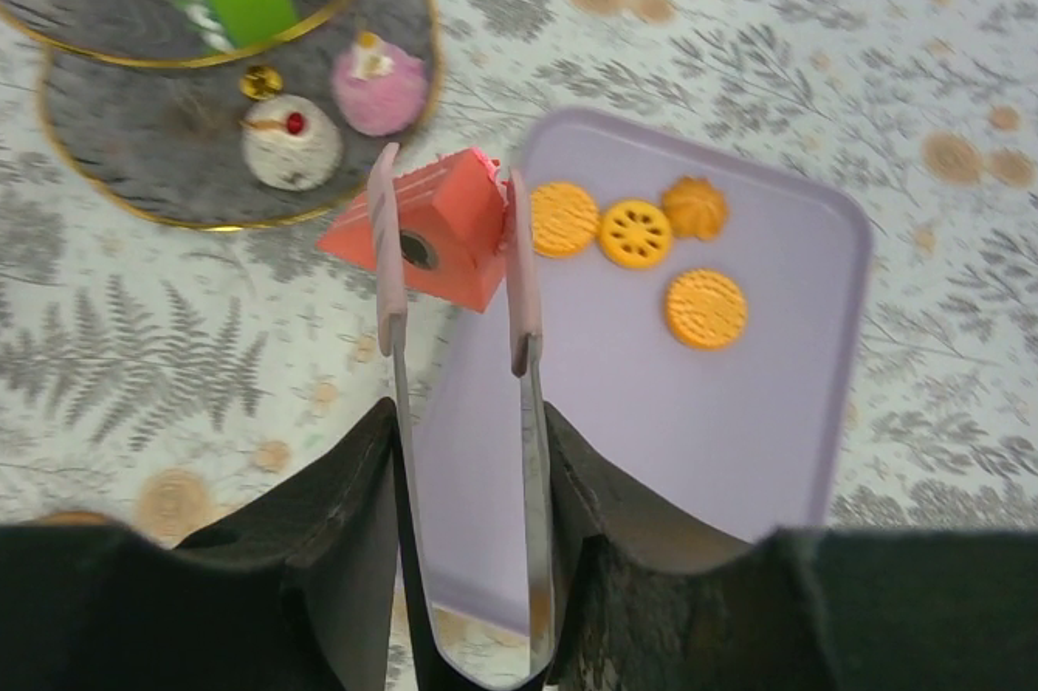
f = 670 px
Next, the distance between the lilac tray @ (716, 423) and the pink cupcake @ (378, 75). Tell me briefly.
The estimated distance from the pink cupcake @ (378, 75) to the lilac tray @ (716, 423) is 276 mm.

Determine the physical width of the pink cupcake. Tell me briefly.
A grasp on the pink cupcake requires a jaw opening of about 57 mm.

